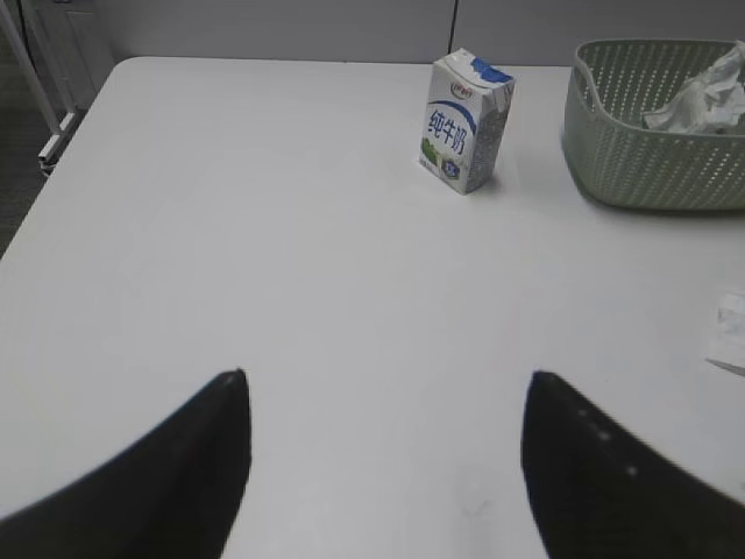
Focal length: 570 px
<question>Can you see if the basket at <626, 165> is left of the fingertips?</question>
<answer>No.</answer>
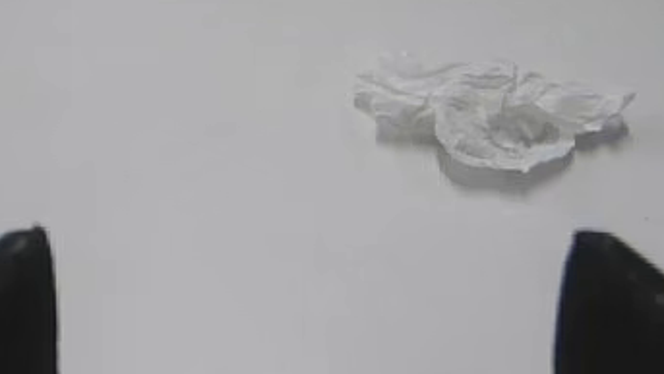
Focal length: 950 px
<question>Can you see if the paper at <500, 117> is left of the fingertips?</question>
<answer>No.</answer>
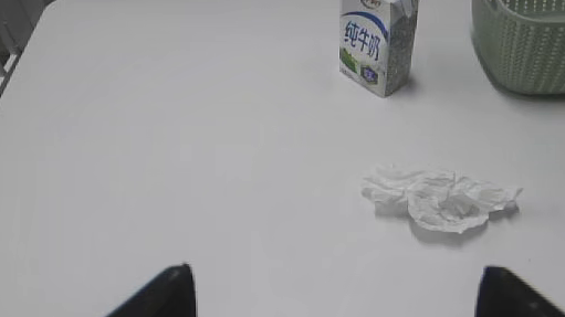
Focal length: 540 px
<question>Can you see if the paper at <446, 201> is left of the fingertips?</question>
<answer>No.</answer>
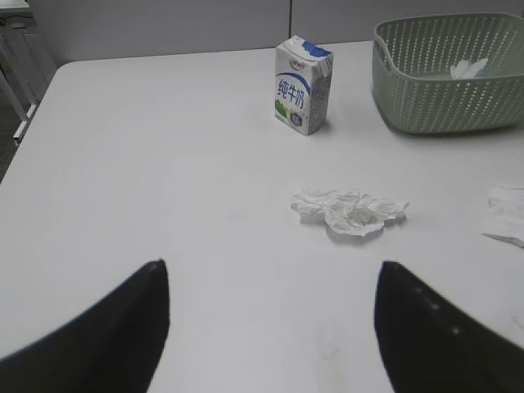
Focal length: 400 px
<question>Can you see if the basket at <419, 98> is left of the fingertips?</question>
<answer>No.</answer>
